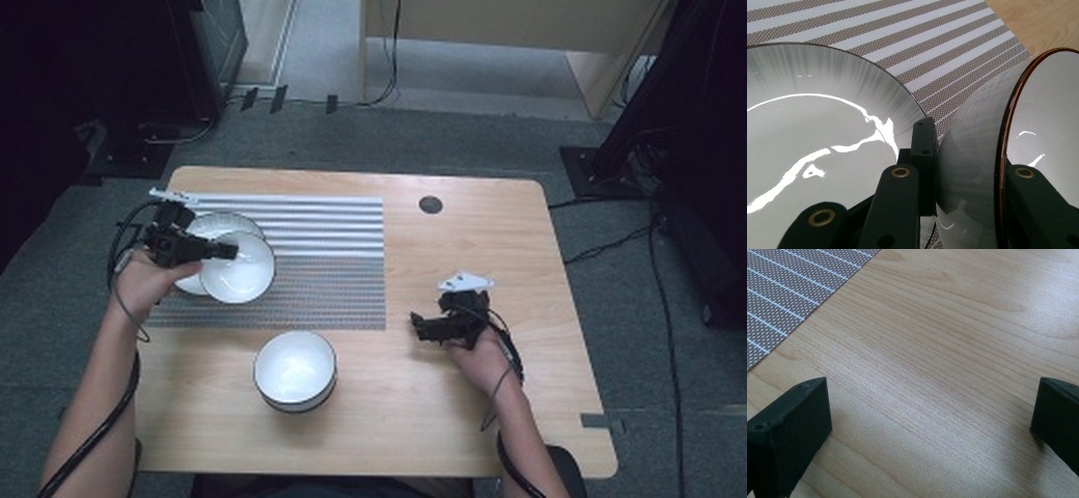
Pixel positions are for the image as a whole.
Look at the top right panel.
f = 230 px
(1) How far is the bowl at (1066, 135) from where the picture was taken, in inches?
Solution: Depth: 6.3in.
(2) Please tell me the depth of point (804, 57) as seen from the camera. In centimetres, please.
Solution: Looks like 17.4cm.
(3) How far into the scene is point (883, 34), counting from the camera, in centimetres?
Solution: Depth: 23.8cm.
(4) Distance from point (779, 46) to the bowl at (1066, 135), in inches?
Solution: That's roughly 8.6in.
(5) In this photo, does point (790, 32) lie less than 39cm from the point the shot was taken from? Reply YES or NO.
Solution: YES
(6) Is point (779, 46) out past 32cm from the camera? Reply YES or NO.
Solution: NO
